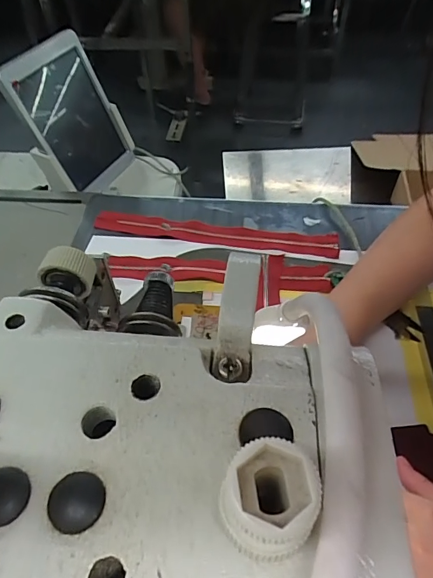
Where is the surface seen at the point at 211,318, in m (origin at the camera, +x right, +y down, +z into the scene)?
(-0.005, 0.030, 0.426)

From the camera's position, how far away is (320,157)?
1040mm

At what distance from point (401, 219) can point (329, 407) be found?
1.238 ft

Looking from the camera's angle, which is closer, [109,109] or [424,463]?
[424,463]

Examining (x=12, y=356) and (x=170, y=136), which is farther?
(x=170, y=136)

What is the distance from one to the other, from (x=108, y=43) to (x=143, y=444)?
1918mm

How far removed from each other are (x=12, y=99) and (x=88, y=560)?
25.05 inches

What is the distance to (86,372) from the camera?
0.111 metres

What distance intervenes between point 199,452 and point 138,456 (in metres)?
0.014

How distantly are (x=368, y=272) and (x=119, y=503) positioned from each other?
13.76 inches

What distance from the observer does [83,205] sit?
22.05 inches

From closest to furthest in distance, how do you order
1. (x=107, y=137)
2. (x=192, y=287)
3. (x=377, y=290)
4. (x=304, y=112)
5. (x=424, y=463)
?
(x=424, y=463), (x=377, y=290), (x=192, y=287), (x=107, y=137), (x=304, y=112)

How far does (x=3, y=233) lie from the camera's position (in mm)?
543

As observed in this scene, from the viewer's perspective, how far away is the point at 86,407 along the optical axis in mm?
106

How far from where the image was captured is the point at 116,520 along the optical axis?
0.297 ft

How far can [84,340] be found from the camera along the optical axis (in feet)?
0.381

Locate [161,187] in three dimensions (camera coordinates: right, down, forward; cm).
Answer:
(-10.0, -18.5, 76.8)

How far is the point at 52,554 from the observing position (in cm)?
8.7

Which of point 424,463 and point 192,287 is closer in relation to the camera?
point 424,463

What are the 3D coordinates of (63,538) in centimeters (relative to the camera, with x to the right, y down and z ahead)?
(-3.2, 5.2, 8.8)

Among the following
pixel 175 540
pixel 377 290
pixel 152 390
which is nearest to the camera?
pixel 175 540

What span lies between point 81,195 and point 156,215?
11.3 cm

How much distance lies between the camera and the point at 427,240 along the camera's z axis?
0.402m
